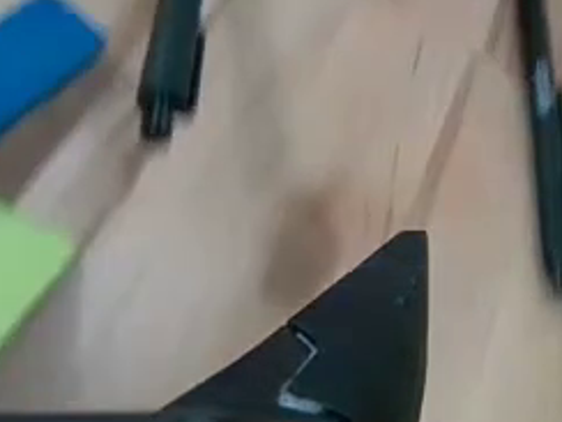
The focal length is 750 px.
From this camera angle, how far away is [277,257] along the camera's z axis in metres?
0.20

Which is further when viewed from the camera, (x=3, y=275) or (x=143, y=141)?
(x=143, y=141)

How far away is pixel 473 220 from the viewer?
0.23m

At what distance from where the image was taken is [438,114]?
0.776 feet

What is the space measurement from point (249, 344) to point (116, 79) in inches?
2.96

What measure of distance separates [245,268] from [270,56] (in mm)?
65

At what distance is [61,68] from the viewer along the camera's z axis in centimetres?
19.6

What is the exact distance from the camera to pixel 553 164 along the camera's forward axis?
0.24 meters

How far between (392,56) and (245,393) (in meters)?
0.19

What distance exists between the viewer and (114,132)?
0.649ft

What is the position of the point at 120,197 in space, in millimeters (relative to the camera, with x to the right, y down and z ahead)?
(-36, -4, 192)

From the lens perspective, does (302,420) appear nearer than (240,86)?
Yes

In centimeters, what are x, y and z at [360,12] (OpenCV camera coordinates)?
(2.5, -6.4, 24.0)

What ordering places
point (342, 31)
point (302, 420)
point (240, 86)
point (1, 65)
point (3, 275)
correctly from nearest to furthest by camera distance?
point (302, 420) < point (3, 275) < point (1, 65) < point (240, 86) < point (342, 31)

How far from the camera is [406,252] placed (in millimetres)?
96

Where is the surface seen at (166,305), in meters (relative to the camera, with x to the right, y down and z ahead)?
(-0.025, 0.021, 0.188)

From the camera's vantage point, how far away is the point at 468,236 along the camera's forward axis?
22.3 cm

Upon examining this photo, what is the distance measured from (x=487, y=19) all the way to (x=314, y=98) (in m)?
0.08

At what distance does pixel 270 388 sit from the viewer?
6.6 cm

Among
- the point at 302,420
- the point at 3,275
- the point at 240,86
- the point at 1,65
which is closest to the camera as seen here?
the point at 302,420

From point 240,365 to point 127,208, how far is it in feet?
0.42

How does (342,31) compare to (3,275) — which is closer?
(3,275)
